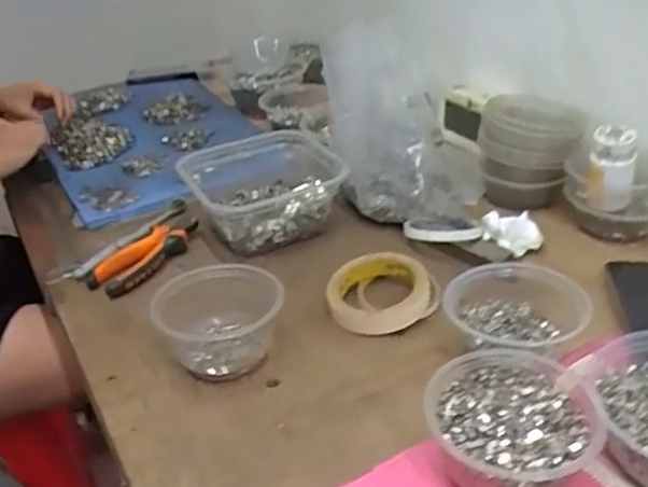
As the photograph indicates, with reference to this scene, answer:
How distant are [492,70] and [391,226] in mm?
313

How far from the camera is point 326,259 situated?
776 mm

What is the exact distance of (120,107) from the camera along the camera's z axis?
1.165 m

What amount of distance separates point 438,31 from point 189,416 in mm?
559

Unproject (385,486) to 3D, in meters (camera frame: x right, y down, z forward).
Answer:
(0.043, 0.170, 0.473)

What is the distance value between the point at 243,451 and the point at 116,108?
826 mm

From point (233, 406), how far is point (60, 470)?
77.4 cm

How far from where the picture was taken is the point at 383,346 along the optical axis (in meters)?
0.619

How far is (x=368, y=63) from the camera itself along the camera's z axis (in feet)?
2.655

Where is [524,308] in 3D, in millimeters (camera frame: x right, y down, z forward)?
(180, 59, 607)

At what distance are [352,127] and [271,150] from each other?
10.8 cm

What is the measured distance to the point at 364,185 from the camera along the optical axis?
0.791m

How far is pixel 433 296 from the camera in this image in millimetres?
656

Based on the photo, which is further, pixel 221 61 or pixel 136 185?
pixel 221 61

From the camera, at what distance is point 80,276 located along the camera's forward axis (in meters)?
0.751

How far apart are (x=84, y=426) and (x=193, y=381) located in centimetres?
103.1

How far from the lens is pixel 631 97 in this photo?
2.504 ft

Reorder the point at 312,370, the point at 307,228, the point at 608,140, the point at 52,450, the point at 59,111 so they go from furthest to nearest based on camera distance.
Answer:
the point at 52,450
the point at 59,111
the point at 307,228
the point at 608,140
the point at 312,370

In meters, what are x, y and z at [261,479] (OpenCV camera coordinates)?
(-0.048, 0.179, 0.511)

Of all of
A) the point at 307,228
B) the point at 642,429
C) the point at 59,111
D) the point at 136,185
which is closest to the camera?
the point at 642,429

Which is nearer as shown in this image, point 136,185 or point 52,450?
point 136,185

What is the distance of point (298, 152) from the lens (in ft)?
2.888

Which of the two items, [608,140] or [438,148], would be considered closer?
[608,140]
